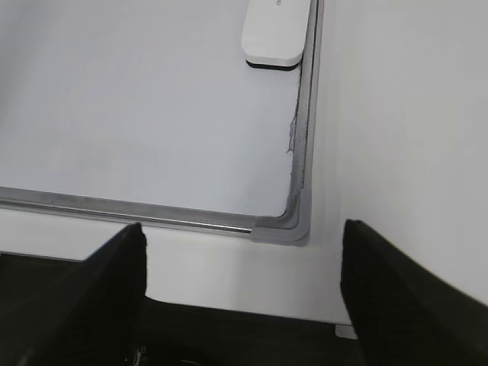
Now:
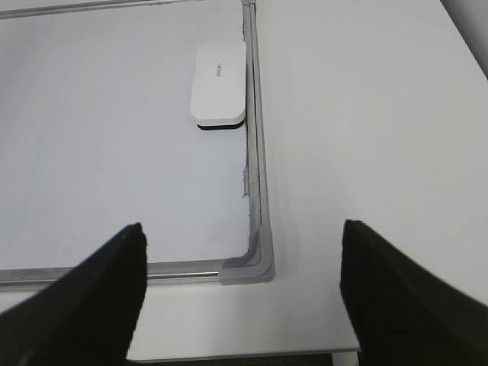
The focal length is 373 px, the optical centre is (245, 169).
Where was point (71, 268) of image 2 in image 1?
[102, 200]
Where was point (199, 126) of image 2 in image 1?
[248, 62]
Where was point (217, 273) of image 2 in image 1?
[250, 231]
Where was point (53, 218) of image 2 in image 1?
[86, 144]
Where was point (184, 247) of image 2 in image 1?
[219, 197]
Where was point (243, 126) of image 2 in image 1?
[297, 69]
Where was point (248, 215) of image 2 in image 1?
[290, 173]
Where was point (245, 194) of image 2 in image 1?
[290, 150]
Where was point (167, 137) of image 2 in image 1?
[211, 71]
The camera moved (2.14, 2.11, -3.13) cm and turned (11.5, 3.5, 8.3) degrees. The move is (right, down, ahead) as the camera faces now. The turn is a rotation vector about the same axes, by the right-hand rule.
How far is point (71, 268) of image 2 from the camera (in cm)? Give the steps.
In image 1: (102, 200)
Lens distortion: small
Without the rotation = (102, 200) rotated by (-11.5, -3.5, -8.3) degrees = (80, 303)
Parallax in y = 303 - 268 = 35 px
Pixels from centre = 303 - 169 = 134 px
Depth = (focal length * move down - pixels from centre * move ahead) / parallax = (373 * 2.11 - 134 * (-3.13)) / 35 = (787.03 - (-419.42)) / 35 = 1206.45 / 35 = 34.5 cm
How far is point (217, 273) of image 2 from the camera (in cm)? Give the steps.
In image 1: (250, 231)
Lens distortion: small
Without the rotation = (250, 231) rotated by (-11.5, -3.5, -8.3) degrees = (242, 312)
Parallax in y = 312 - 273 = 39 px
Pixels from centre = 312 - 169 = 143 px
Depth = (focal length * move down - pixels from centre * move ahead) / parallax = (373 * 2.11 - 143 * (-3.13)) / 39 = (787.03 - (-447.59)) / 39 = 1234.62 / 39 = 31.7 cm
